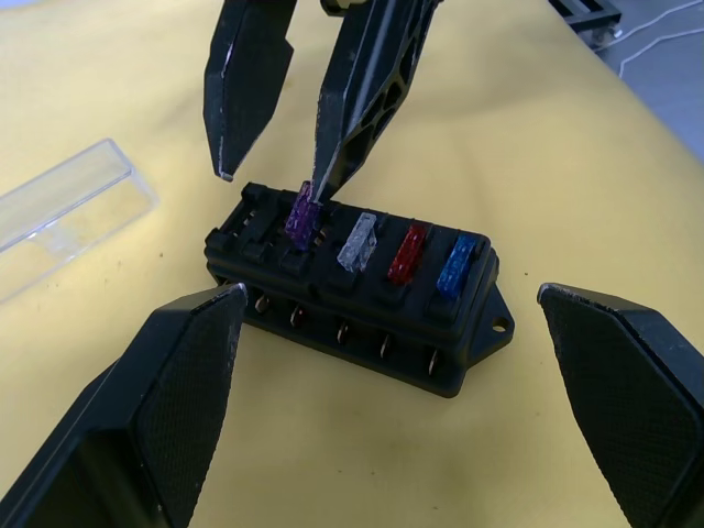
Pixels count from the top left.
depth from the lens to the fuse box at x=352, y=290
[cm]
13.3 cm
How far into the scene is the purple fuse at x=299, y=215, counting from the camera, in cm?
14.0 cm
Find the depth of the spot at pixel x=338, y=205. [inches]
5.9 in
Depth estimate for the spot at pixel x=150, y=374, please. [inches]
2.4 in
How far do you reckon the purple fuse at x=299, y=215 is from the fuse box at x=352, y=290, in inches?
1.2 in
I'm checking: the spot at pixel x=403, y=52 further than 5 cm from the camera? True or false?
true
